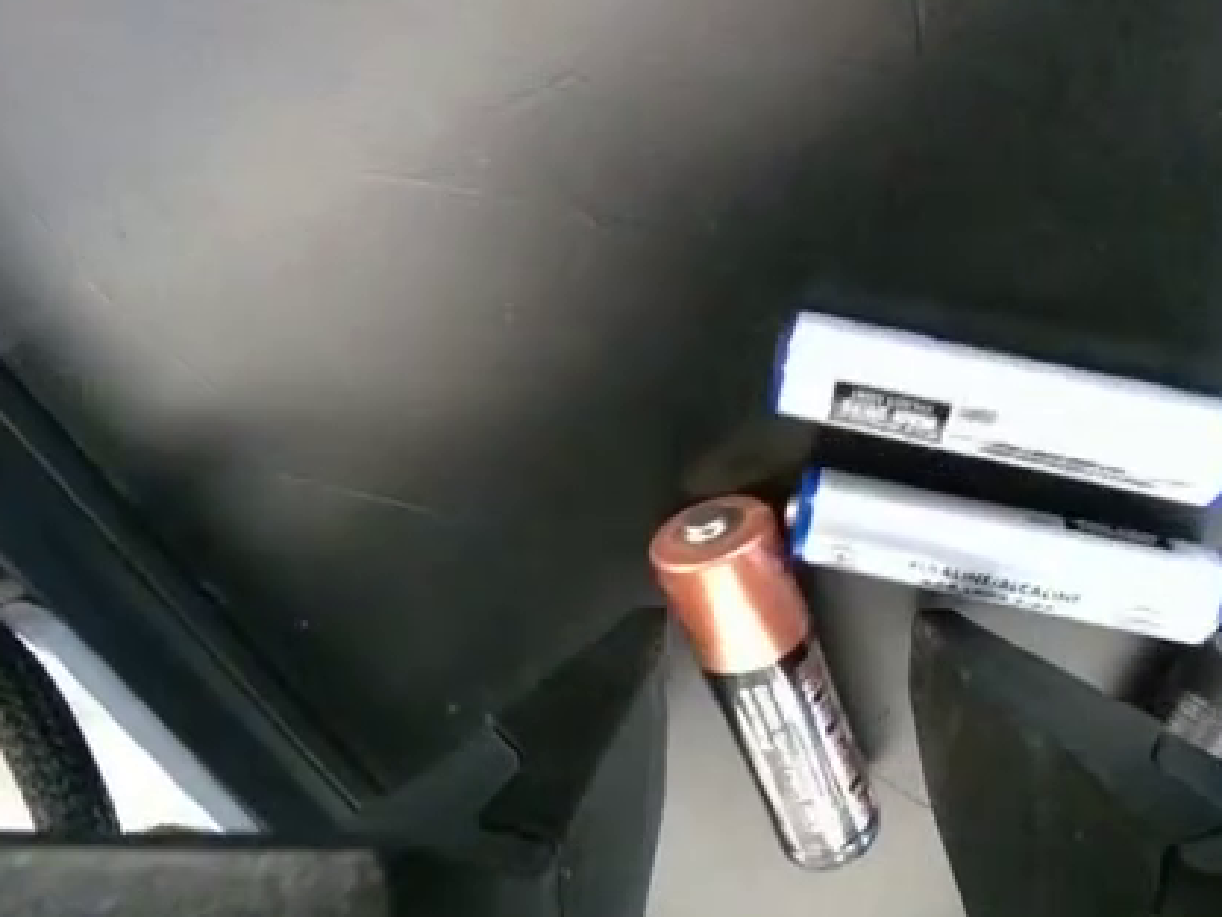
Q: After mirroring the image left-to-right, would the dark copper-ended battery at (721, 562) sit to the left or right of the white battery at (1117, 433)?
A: right
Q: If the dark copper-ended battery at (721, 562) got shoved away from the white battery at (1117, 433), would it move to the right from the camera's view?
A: no
